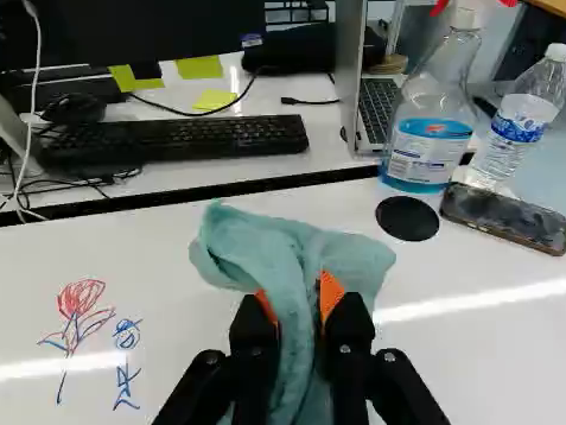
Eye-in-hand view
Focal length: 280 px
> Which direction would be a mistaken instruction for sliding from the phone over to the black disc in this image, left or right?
right
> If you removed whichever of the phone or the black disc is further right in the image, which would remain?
the black disc
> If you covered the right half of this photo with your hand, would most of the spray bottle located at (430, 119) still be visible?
no
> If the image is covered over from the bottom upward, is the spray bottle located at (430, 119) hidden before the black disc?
no
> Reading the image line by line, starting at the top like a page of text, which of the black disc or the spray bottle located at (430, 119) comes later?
the black disc
